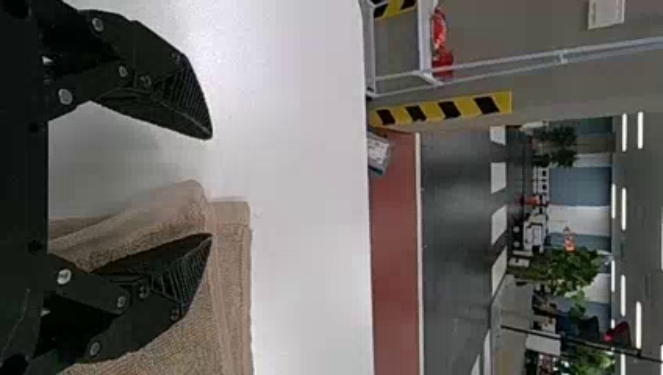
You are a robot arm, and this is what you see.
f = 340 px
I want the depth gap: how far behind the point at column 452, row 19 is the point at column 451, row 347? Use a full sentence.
Seen from the camera, the point at column 451, row 347 lies further off than the point at column 452, row 19 by about 2.03 metres.
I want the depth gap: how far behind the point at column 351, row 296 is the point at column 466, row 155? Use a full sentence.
Seen from the camera, the point at column 466, row 155 lies further off than the point at column 351, row 296 by about 4.05 metres.
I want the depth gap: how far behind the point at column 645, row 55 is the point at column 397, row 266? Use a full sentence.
Seen from the camera, the point at column 397, row 266 lies further off than the point at column 645, row 55 by about 1.21 metres.
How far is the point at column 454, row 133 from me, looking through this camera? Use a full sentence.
In camera coordinates, the point at column 454, row 133 has a depth of 3.91 metres.
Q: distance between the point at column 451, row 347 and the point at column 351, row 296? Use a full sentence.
Between the point at column 451, row 347 and the point at column 351, row 296, the distance is 4.05 metres.
